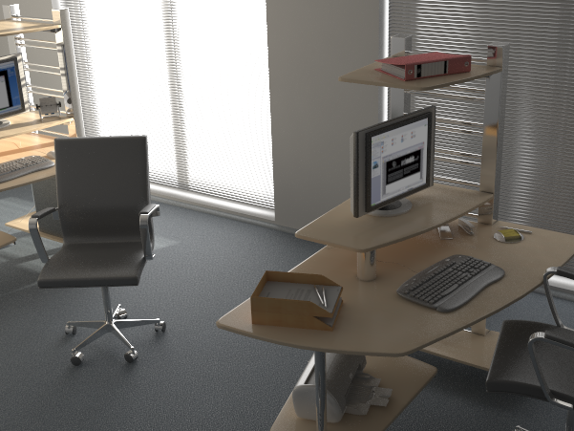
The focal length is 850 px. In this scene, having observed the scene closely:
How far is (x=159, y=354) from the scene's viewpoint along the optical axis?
439 centimetres

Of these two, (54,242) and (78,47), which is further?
(78,47)

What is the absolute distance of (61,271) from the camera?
409 centimetres

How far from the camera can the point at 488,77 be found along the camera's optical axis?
147 inches

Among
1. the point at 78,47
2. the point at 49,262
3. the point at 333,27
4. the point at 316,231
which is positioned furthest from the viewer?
the point at 78,47

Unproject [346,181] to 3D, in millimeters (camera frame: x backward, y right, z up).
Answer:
(-5412, 377, 219)

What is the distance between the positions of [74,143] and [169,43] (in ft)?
6.26

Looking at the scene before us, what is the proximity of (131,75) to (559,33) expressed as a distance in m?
3.17

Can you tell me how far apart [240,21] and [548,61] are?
2.04 metres

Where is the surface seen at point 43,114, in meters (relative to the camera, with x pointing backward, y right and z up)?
(-5.32, -1.54, 0.64)

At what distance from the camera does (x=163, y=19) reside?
590 cm

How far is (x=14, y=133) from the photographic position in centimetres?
510

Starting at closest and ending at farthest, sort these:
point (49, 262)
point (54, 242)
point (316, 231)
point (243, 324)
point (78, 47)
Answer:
point (243, 324) → point (316, 231) → point (49, 262) → point (54, 242) → point (78, 47)

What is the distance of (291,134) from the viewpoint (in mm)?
5534

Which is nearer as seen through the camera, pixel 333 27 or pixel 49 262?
pixel 49 262

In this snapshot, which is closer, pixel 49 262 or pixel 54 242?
pixel 49 262

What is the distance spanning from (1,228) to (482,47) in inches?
140

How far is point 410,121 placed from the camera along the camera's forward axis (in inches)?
143

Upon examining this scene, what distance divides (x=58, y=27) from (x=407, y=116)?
2537 mm

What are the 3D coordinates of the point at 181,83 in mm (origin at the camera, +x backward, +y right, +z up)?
(-6007, -746, 935)

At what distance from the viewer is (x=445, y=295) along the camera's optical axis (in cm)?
330

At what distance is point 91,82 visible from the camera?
6553 mm

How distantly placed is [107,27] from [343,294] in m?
3.69
